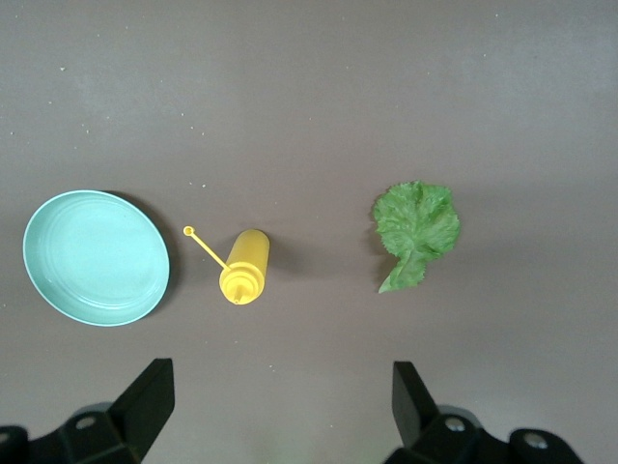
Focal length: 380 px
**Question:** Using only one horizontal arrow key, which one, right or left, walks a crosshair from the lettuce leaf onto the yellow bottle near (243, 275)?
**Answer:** left

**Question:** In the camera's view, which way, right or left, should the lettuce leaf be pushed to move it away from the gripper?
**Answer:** right

